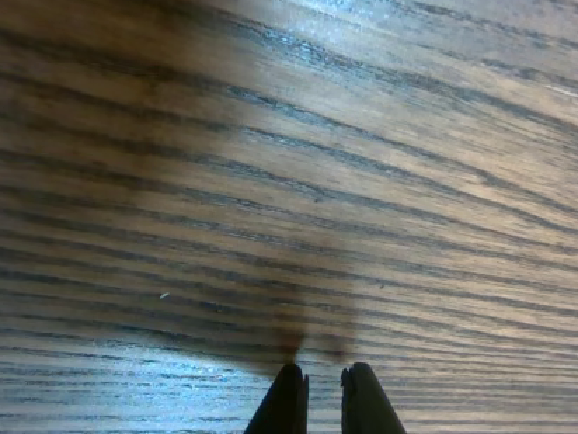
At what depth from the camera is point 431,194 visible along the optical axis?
0.292ft

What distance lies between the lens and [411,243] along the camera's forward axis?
93mm

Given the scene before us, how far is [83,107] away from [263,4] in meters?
0.031

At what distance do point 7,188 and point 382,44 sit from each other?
2.53 inches

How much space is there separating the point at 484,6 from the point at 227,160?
0.051 meters

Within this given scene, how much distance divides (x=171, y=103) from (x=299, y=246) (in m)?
0.034

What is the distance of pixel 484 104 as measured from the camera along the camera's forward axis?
0.275 feet

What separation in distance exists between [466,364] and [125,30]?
0.103 m

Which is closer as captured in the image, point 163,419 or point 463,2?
point 463,2

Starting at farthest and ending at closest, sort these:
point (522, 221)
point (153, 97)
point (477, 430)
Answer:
point (477, 430)
point (522, 221)
point (153, 97)

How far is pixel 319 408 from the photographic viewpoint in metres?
0.106

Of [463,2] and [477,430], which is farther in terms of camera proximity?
[477,430]

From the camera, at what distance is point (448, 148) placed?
8.6cm

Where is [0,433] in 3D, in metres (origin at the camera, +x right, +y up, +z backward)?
(-0.056, -0.042, -0.091)

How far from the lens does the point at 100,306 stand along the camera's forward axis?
85 millimetres

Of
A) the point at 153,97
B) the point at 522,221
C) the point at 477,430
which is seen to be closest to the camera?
the point at 153,97

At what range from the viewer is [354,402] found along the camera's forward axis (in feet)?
0.244

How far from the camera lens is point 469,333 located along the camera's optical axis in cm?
10.6

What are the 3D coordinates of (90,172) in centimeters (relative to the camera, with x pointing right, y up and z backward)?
(-3.2, 0.7, -7.5)

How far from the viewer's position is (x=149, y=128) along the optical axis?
7.4cm

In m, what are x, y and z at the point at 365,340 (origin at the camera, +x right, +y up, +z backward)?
(0.017, -0.028, -0.101)

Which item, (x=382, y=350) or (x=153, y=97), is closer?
(x=153, y=97)

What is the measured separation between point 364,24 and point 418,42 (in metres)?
0.010
